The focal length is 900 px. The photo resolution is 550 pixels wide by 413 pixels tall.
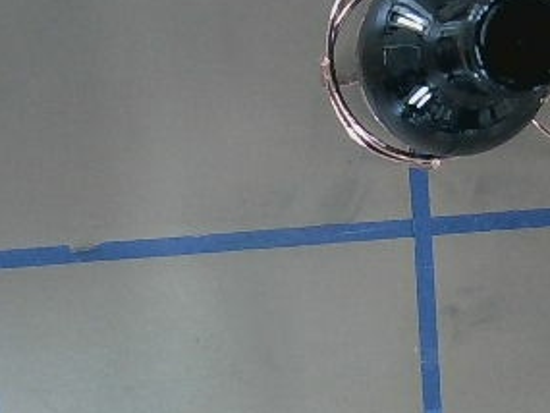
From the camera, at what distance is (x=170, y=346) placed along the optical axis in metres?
0.490

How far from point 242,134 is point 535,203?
161 mm

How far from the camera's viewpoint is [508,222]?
0.477 meters

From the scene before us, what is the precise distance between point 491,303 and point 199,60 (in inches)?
7.96

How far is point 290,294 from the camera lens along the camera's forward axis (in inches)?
19.10

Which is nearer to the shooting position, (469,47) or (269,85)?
(469,47)

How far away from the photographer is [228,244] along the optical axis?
0.486 m

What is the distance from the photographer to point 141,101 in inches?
19.15

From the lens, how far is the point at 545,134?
0.448 metres

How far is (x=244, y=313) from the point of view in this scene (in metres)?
0.487

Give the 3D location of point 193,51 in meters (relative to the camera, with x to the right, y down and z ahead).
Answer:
(-0.042, -0.080, 0.484)

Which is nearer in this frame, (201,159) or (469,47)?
(469,47)

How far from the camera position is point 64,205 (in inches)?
19.30

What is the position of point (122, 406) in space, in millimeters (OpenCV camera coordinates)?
(-84, 110, 492)

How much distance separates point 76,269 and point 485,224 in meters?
0.221

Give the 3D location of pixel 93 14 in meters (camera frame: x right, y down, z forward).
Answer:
(-0.093, -0.099, 0.486)

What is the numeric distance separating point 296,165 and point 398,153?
0.300 feet

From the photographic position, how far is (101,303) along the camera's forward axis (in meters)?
0.491

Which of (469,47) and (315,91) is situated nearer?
(469,47)

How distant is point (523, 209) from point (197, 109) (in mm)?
182

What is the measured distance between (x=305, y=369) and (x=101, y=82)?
0.187 meters
